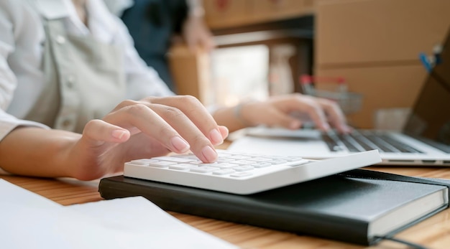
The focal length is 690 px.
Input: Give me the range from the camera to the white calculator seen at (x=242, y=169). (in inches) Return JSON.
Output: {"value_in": 20.6}
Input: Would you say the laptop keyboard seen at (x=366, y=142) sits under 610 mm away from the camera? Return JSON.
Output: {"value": false}
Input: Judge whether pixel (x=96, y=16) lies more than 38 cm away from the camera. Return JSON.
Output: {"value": true}
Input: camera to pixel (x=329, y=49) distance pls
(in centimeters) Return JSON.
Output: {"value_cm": 117.6}
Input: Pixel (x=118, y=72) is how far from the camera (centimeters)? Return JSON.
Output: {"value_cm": 91.4}
